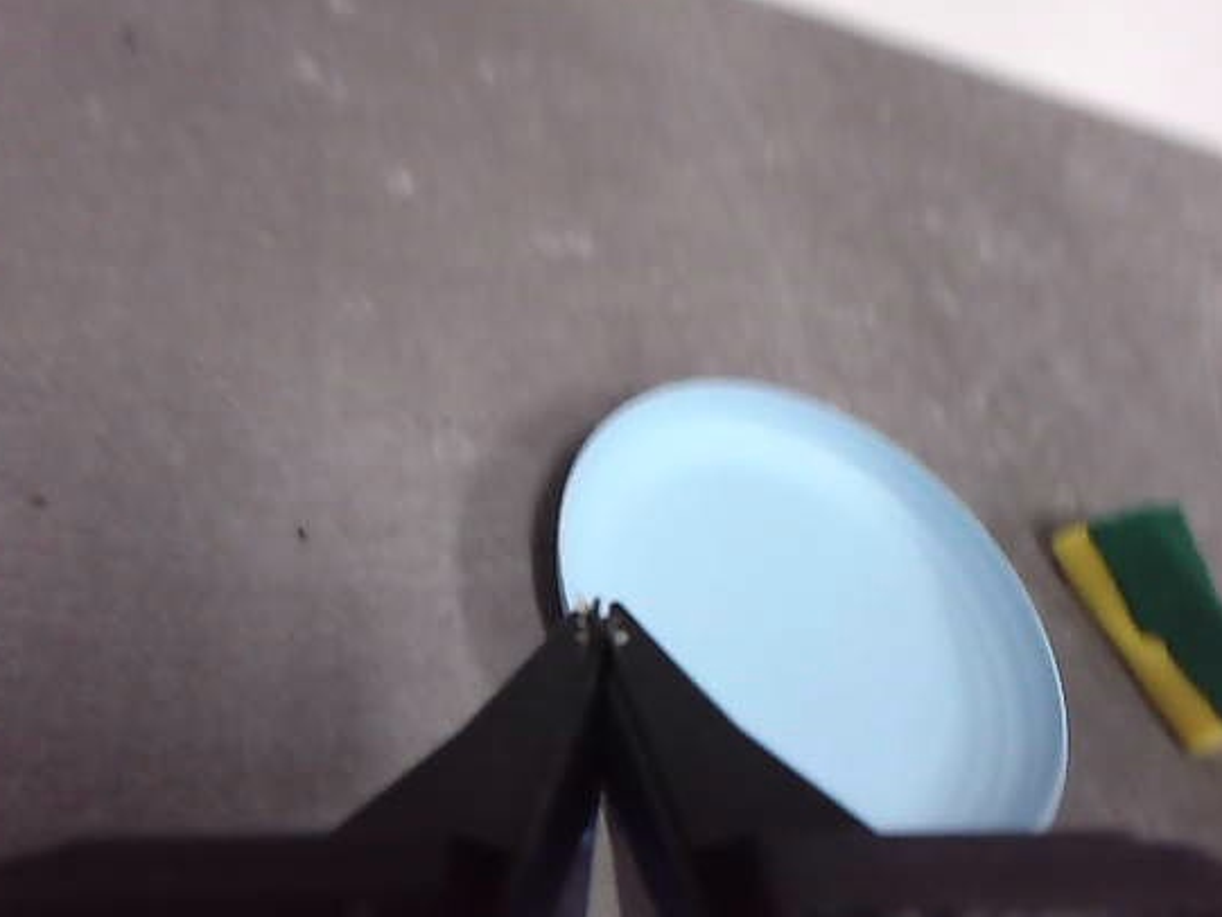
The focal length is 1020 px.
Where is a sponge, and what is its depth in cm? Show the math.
Location: (1182, 624)
Edge pixels: (1123, 657), (1215, 588)
Apparent size = sqrt((1215 - 1123)**2 + (657 - 588)**2) = 115 px
Real size ~ 4.8 cm
Distance = focal length * real size / apparent size = 1020 * 4.8 / 115 = 42.6 cm
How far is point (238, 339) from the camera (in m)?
0.357
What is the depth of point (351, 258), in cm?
40.7
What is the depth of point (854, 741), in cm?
35.1
